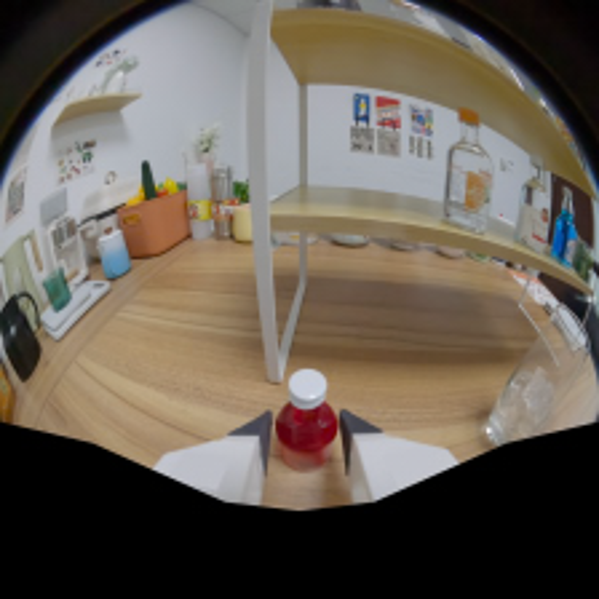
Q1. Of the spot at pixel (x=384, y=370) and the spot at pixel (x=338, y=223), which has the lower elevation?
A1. spot at pixel (x=384, y=370)

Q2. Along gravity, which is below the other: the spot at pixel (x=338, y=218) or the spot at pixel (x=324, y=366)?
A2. spot at pixel (x=324, y=366)

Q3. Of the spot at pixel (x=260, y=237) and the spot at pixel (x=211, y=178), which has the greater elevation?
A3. spot at pixel (x=211, y=178)

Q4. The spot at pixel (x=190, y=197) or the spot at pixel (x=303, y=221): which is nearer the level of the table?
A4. spot at pixel (x=190, y=197)

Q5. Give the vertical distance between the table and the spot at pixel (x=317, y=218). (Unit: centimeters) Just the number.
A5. 15.6

